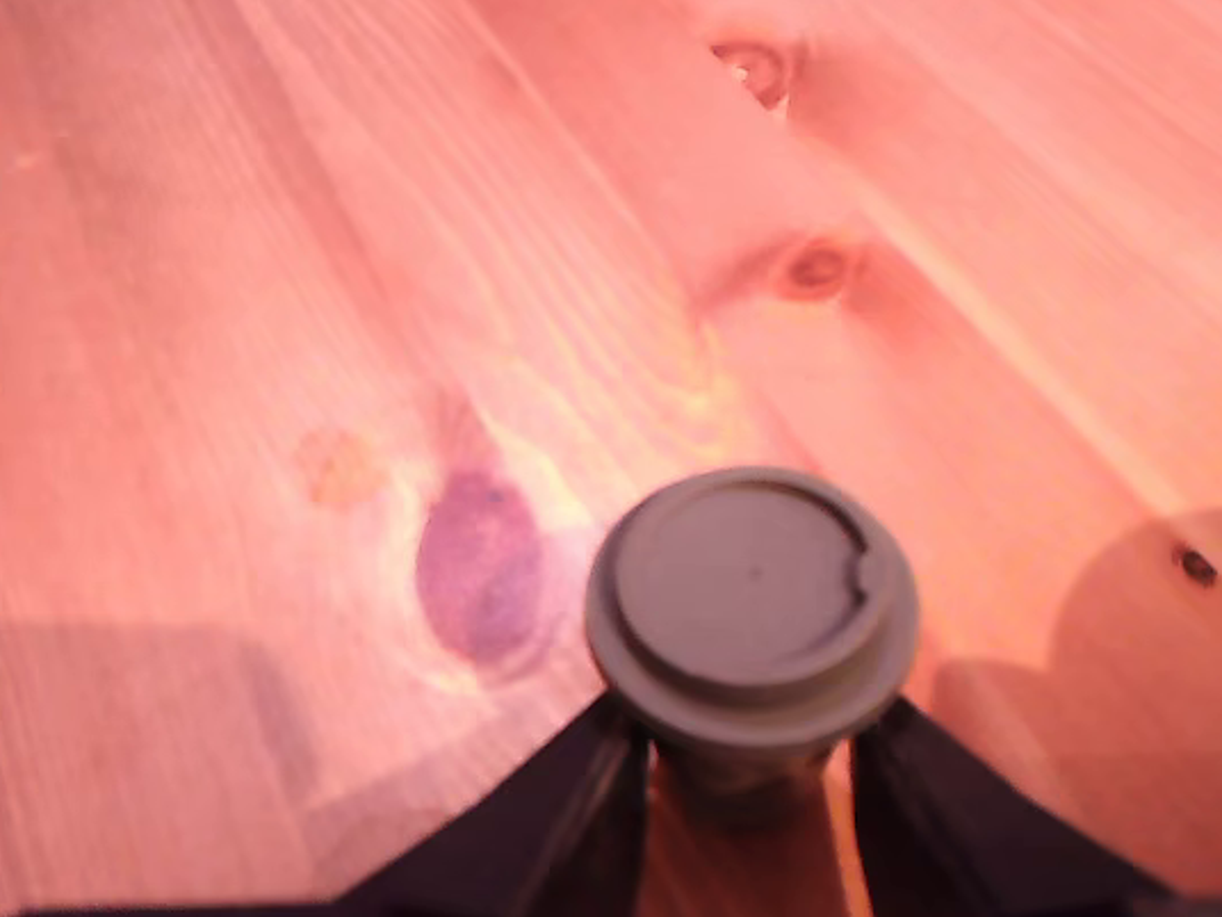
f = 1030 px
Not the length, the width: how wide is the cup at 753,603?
3.2 cm
